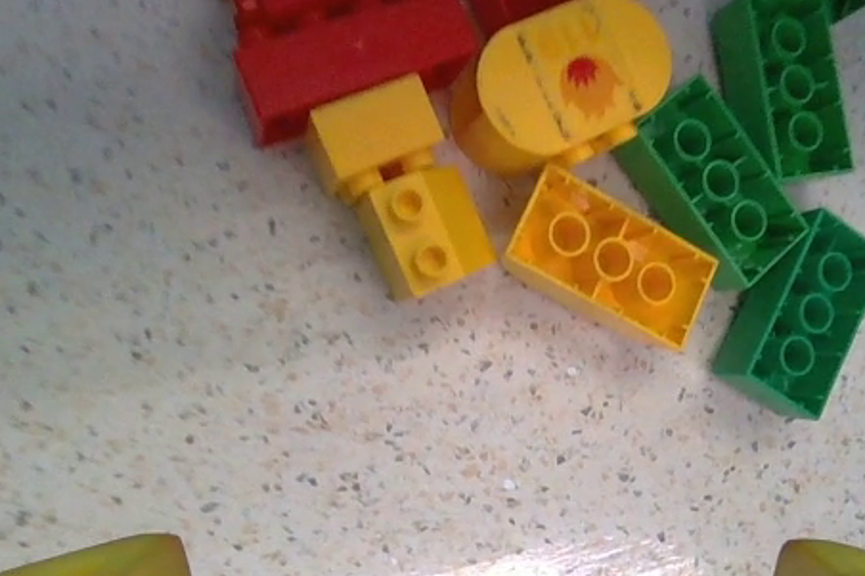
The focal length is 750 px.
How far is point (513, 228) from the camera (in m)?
0.236
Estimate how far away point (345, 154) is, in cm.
19.5
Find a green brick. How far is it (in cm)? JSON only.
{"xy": [785, 345], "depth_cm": 23.9}
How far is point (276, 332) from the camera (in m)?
0.217
